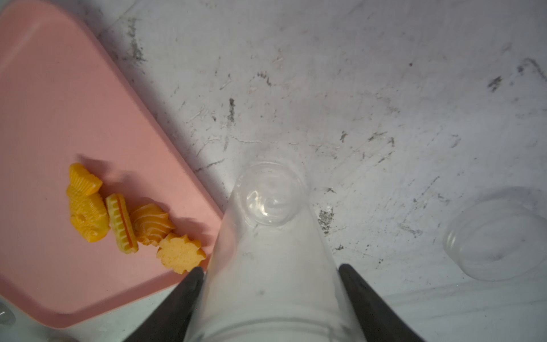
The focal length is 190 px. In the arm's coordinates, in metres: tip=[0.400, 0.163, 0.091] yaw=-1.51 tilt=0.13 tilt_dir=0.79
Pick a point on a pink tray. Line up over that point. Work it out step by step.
Pink tray: pixel (75, 114)
Spot straight below the gripper: (279, 197)
Offset right in the image: about -0.158 m
Offset up in the image: about 0.063 m
Image right, in the arm's axes = (cos(yaw), sin(yaw)) = (cos(-1.51), sin(-1.51)) = (0.061, -0.998)
Image up, in the arm's axes = (-sin(yaw), cos(yaw)) = (0.998, 0.061)
Move = offset right * image right + offset up * image up = -0.158 * (0.061, -0.998) + 0.063 * (0.998, 0.061) = (0.053, 0.162) m
New position = tip + move = (0.400, 0.163) + (0.053, 0.162) = (0.453, 0.325) m
Length of the move = sqrt(0.053^2 + 0.162^2) = 0.170 m
Lined up before moving (within 0.02 m)? 0.170 >= 0.02, so no
